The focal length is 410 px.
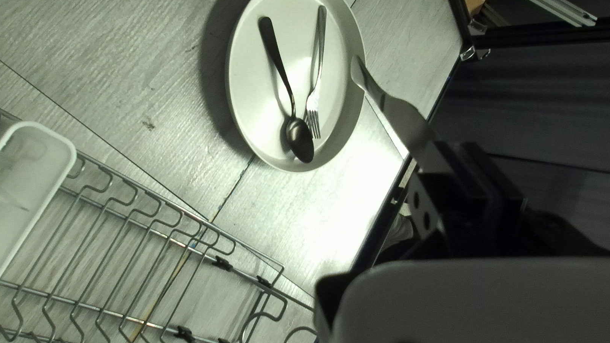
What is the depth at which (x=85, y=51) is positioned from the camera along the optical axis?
36.3cm

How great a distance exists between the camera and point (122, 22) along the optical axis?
383 millimetres

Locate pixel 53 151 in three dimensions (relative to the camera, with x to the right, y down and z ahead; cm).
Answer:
(-17.7, -1.4, 27.8)

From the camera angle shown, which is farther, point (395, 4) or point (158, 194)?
point (395, 4)

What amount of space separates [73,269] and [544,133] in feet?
4.822

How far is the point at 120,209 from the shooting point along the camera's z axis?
0.406 m

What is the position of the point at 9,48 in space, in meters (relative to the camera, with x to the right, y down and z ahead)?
(-0.241, -0.101, 0.322)

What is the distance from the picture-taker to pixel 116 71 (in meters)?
0.386

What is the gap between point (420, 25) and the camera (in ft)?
2.501

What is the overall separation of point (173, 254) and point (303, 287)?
24.5cm

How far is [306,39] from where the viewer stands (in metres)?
0.556

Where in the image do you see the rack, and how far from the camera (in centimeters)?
[128, 263], 42.2 centimeters

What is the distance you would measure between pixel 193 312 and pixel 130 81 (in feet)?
0.926

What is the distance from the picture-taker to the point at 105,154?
388mm

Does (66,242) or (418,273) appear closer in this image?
(418,273)

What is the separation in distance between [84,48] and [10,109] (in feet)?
0.270

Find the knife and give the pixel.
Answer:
(390,109)

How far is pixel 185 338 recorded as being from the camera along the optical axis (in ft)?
1.595

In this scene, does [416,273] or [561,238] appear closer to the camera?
[416,273]
